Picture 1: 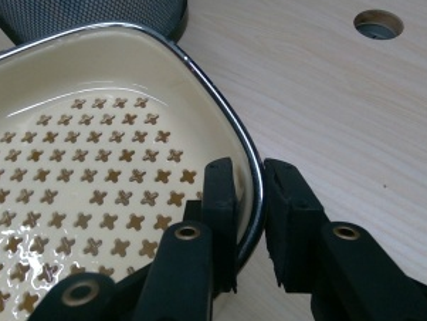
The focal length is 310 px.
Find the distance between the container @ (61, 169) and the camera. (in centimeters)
Estimated at 16.2 centimeters.
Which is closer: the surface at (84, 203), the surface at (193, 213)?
Going with the surface at (193, 213).
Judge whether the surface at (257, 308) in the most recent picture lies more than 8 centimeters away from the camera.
yes
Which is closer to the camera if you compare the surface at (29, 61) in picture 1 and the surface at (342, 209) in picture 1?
That would be the surface at (29, 61) in picture 1.
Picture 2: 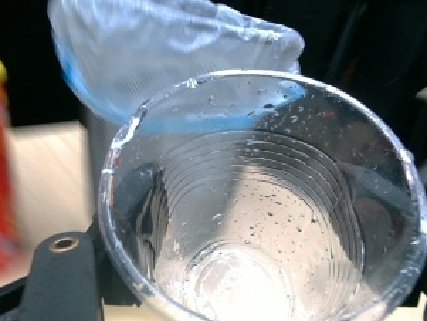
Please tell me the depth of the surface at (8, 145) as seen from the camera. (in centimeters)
Close to 27.3 centimeters.
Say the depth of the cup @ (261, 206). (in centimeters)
Maybe 16.4 centimeters.
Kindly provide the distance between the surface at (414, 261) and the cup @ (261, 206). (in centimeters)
It's about 9.8 centimeters.
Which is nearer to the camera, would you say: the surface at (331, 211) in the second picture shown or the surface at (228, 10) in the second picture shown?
The surface at (331, 211) in the second picture shown is closer to the camera.
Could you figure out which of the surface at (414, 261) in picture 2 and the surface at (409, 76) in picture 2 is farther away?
The surface at (409, 76) in picture 2 is deeper.
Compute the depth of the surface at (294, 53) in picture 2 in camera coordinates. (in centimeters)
I'd say 28.8 centimeters.
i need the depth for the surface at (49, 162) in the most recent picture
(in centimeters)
Looks like 50.5 centimeters.
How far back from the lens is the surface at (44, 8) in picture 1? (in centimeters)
The depth is 24.6 centimeters.
